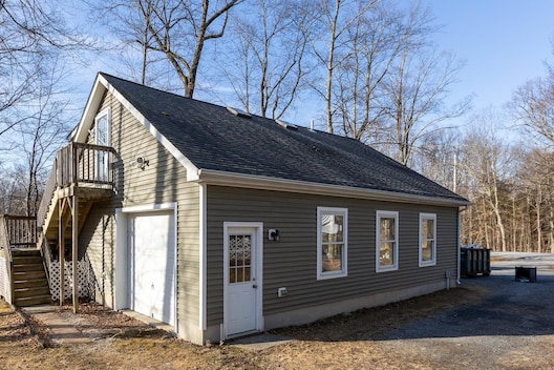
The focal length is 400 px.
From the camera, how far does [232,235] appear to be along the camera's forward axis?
7424 millimetres

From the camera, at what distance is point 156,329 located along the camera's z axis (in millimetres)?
7830

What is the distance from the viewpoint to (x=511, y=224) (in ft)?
130

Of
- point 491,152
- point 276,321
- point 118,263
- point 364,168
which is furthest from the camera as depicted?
point 491,152

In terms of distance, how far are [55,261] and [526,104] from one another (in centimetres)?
2892

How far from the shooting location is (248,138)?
10057mm

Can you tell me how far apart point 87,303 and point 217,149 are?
590 cm

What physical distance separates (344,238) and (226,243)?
347 cm

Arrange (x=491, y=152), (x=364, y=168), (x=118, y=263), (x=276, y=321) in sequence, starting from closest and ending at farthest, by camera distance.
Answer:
(x=276, y=321), (x=118, y=263), (x=364, y=168), (x=491, y=152)

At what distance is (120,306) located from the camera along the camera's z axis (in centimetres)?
954

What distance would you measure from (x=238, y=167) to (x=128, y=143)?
3.48 m

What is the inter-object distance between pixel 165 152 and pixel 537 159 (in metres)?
31.4

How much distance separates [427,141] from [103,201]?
25.2 meters

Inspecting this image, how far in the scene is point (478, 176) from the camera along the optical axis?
38399 mm

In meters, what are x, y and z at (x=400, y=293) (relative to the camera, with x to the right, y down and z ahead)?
(3.44, 3.05, 11.38)

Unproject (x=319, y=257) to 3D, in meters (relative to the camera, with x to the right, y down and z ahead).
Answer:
(0.93, 1.59, 8.88)

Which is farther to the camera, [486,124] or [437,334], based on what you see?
[486,124]

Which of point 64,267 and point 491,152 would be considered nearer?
point 64,267

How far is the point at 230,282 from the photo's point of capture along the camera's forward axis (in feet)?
24.0

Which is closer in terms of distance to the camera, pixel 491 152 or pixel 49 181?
pixel 49 181

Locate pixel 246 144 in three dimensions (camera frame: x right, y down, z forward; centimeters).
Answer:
(-73, -94, 937)

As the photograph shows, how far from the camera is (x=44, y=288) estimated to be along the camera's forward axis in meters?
10.5

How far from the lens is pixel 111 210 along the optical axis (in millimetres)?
10035
